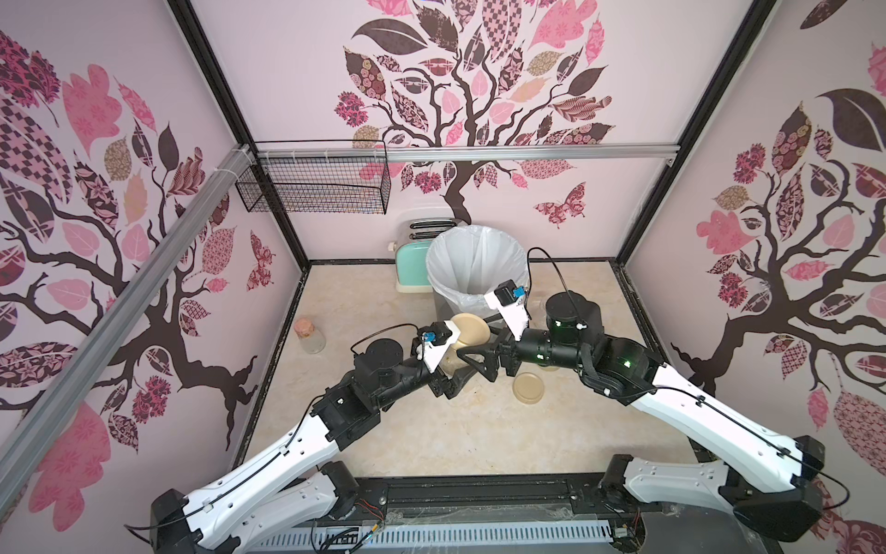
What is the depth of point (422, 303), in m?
1.12
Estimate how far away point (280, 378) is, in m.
0.95
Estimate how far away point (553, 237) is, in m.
1.19
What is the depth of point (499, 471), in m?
0.80
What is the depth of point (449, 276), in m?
0.97
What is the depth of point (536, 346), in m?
0.53
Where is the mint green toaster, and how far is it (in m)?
(411, 252), 1.025 m
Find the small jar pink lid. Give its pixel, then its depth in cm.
(311, 337), 93.8 cm
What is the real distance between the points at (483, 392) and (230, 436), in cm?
66.6
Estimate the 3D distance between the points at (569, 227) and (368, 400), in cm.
95.0
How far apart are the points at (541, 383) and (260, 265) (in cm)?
88.9
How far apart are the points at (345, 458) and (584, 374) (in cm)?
62.6
